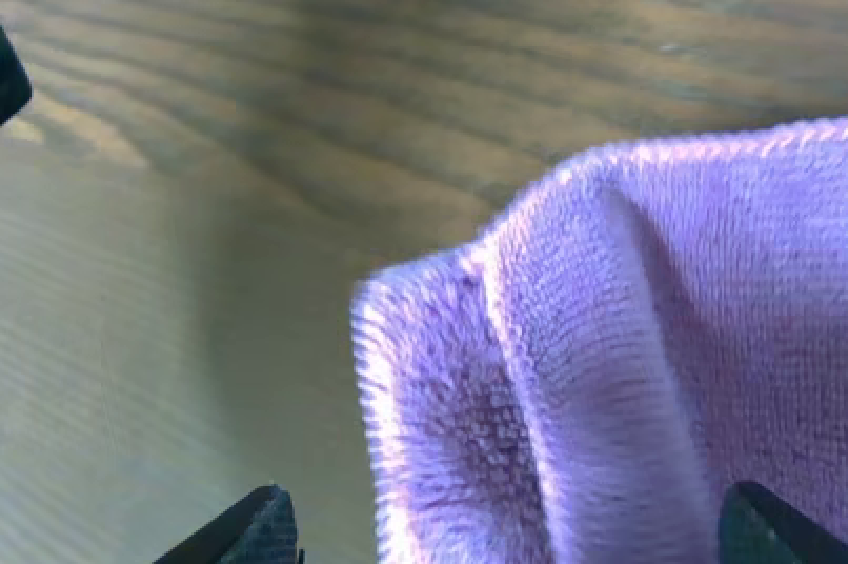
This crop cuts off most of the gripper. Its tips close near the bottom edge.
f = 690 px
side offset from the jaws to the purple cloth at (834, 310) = right by 6.6 cm
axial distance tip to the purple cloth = 4.8 cm
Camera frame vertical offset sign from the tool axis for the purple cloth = up
